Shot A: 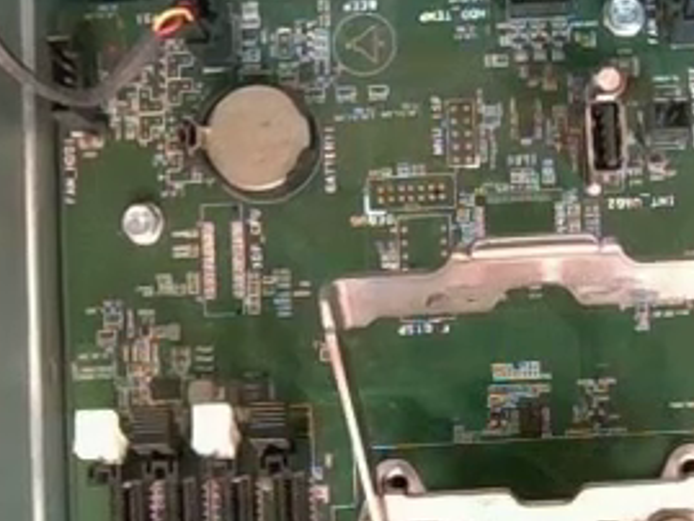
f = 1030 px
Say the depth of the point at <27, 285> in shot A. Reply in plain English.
20.2 centimetres or so.
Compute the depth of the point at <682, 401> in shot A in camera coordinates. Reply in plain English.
About 18.5 centimetres.
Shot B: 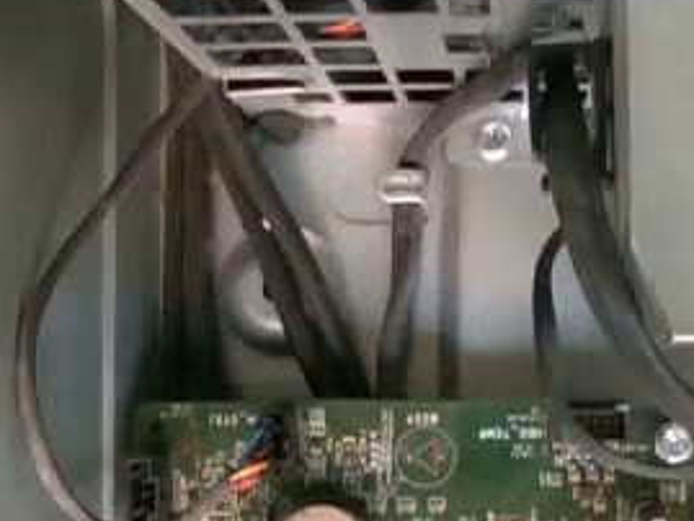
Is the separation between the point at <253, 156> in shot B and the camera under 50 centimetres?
Yes.
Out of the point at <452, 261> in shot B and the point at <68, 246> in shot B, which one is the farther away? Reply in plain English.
I'd go with the point at <452, 261> in shot B.
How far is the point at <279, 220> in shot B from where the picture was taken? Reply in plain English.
The camera is 22.4 centimetres from the point at <279, 220> in shot B.
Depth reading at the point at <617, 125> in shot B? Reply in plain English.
Its depth is about 13.4 centimetres.
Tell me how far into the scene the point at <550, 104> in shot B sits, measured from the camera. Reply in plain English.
It's 14.8 centimetres away.
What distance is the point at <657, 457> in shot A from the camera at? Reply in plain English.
Roughly 18.4 centimetres from the viewpoint.
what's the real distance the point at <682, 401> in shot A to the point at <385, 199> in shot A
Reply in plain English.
It's about 6.8 centimetres.
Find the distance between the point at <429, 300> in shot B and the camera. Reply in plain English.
Maybe 22.6 centimetres.
